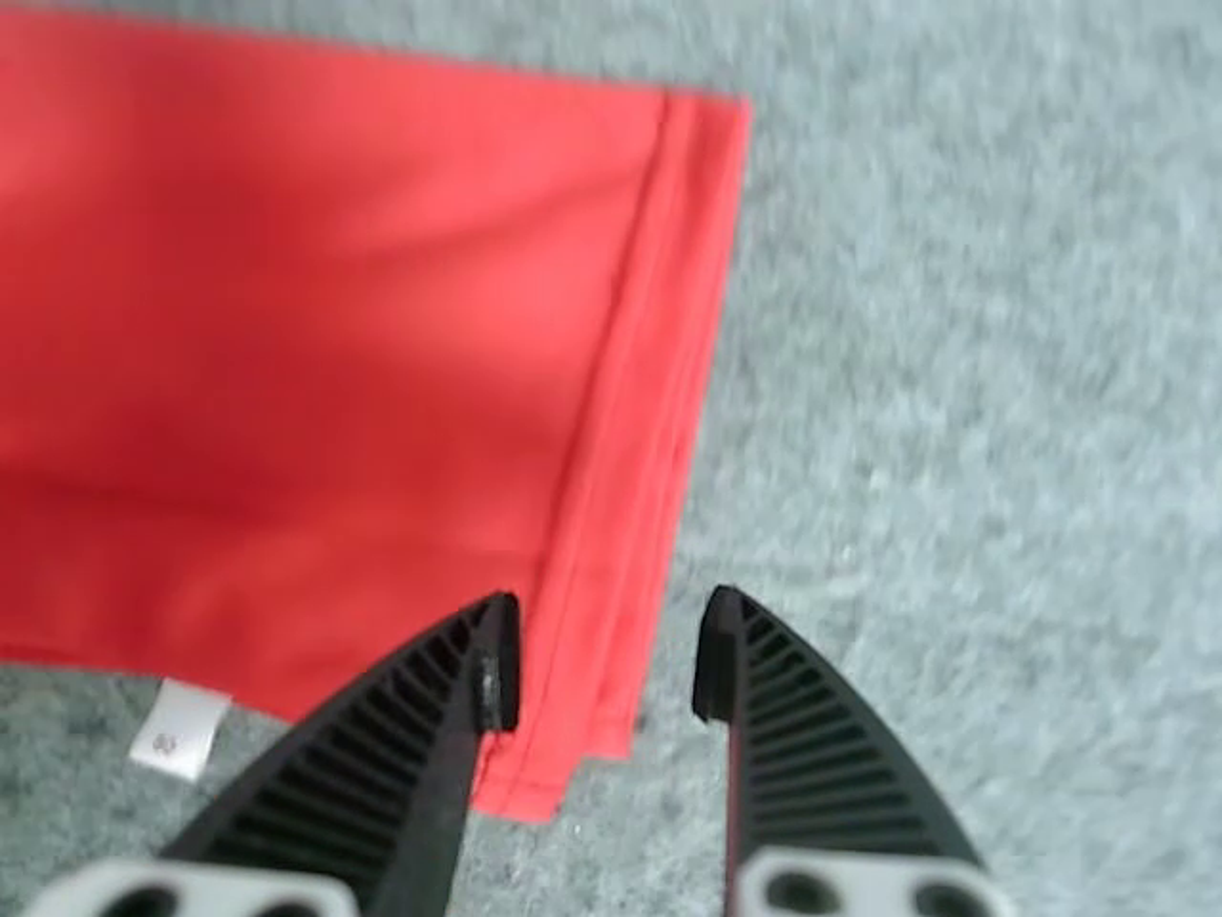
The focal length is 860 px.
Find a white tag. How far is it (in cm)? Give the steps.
Position in the image: (174, 726)
Edge pixels: (161, 771), (196, 689)
Size in the image = √((196 - 161)² + (771 - 689)²) = 89 px
True size ≈ 1.9 cm
Distance from the camera = focal length · true size / size in the image = 860 · 1.9 / 89 = 18.4 cm
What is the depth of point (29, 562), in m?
0.177
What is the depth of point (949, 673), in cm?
18.8
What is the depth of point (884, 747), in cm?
9.4
